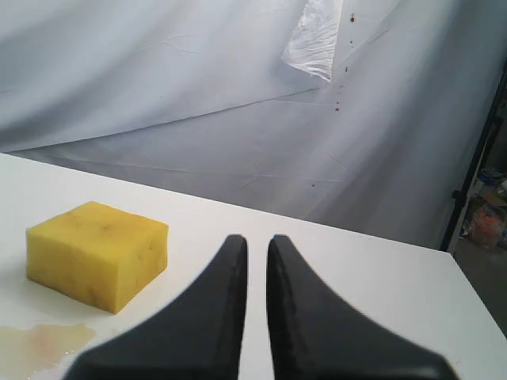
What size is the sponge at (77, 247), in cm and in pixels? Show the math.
Actual size ≈ 14.9 cm
Edge pixels: (27, 231), (157, 274)
Size in the image = √((157 − 27)² + (274 − 231)²) = 137 px
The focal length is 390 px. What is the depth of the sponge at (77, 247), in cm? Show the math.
Depth = focal length × actual size ÷ size in the image = 390 × 14.9 ÷ 137 = 42.4 cm
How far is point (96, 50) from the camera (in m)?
1.109
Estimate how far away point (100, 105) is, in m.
1.179
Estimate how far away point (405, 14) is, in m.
1.100
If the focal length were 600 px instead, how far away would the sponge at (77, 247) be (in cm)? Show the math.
Depth = focal length × actual size ÷ size in the image = 600 × 14.9 ÷ 137 = 65.3 cm
